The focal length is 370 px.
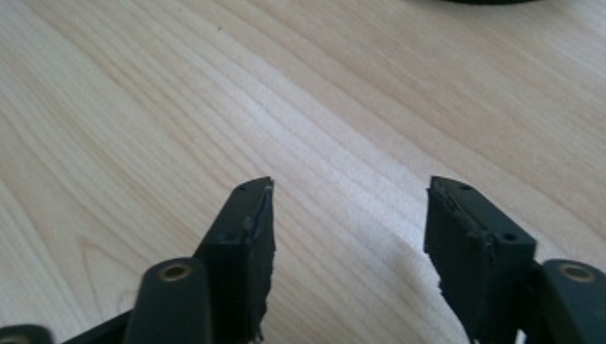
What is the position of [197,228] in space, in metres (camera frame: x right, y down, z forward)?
(-0.042, 0.023, 0.151)

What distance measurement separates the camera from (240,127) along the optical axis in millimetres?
165

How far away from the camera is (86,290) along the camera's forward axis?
148 mm

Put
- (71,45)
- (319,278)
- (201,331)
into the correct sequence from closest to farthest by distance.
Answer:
1. (201,331)
2. (319,278)
3. (71,45)

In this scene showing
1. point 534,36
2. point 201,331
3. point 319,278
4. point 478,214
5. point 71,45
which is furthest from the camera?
point 71,45

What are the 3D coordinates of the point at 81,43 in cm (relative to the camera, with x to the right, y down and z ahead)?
(-11.4, -6.6, 19.8)

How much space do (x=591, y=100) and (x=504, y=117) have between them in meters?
0.036

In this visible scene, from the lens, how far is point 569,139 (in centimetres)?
14.0

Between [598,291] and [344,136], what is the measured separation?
108 mm

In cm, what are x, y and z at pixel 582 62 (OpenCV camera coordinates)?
(11.8, -4.6, 15.1)

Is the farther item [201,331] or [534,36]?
[534,36]

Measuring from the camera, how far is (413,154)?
14.8 cm

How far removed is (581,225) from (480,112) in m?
0.056

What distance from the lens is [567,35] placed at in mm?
157

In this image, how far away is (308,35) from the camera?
0.178 m

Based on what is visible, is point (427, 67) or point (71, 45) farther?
point (71, 45)

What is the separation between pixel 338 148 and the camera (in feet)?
0.504

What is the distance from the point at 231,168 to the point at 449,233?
98mm

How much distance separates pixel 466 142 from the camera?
146 millimetres

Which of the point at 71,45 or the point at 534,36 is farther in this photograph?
the point at 71,45

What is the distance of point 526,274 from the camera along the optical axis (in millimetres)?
68

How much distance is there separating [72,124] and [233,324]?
15.0 cm

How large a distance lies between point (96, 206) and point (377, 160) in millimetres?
120
